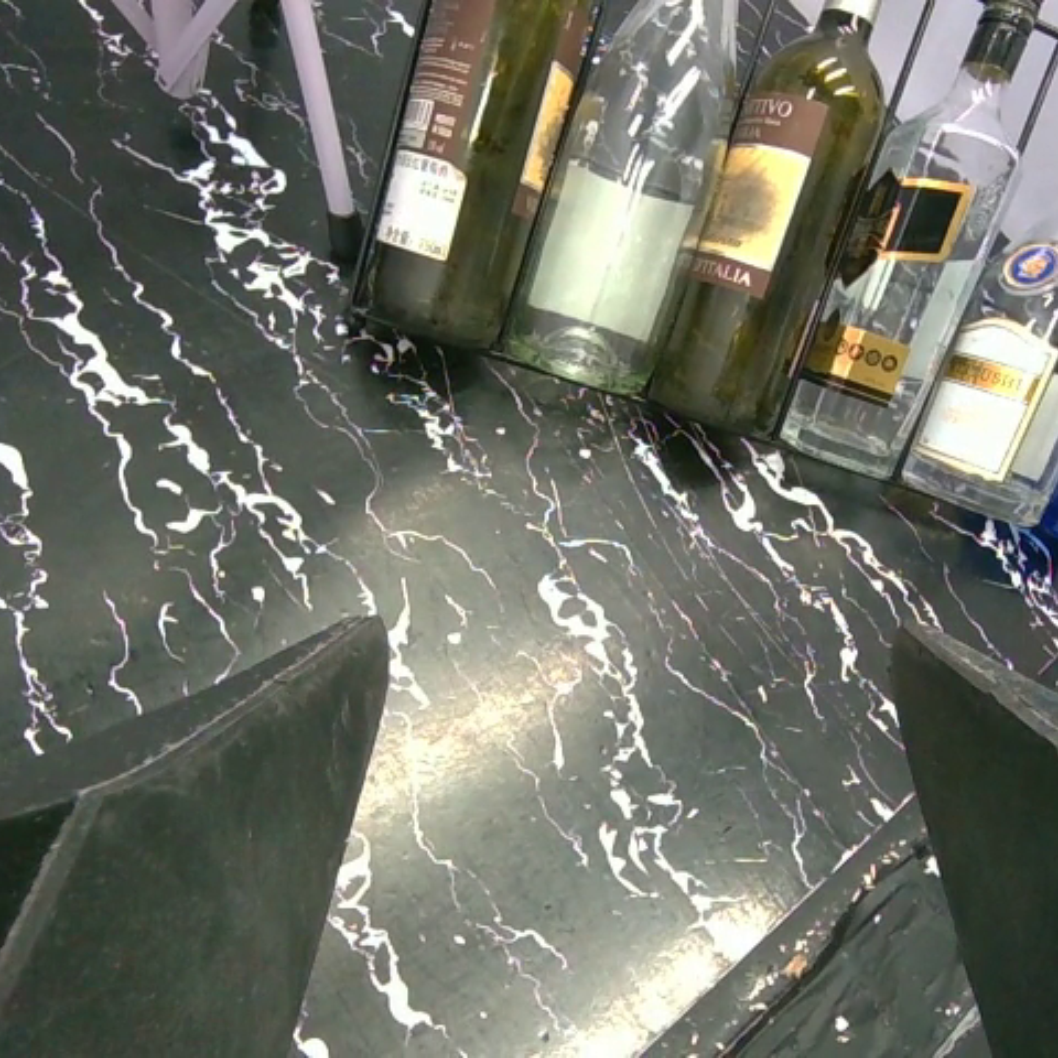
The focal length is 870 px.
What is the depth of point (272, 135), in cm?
52.3
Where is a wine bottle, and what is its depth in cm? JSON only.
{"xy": [814, 109], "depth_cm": 43.6}
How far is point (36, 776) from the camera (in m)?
0.078
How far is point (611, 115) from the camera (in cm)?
44.3
